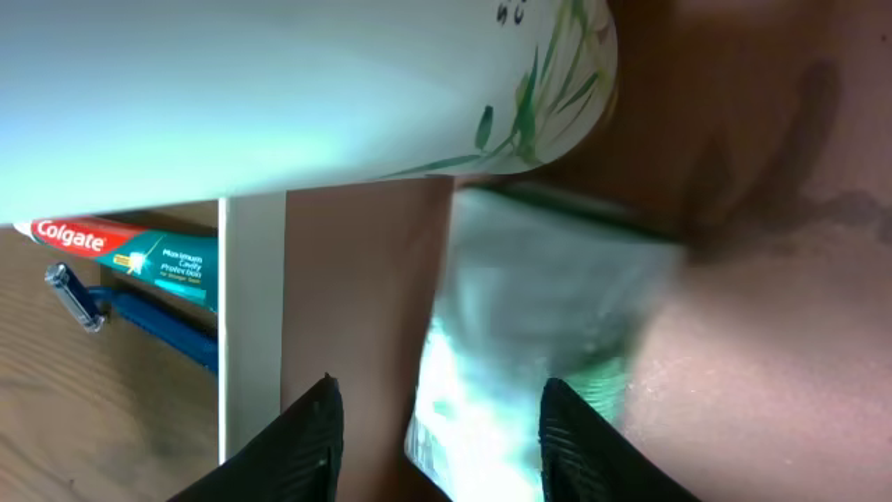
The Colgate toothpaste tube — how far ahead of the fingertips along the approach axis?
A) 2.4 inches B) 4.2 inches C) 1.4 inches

B

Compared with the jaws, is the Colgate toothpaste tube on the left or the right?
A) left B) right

A

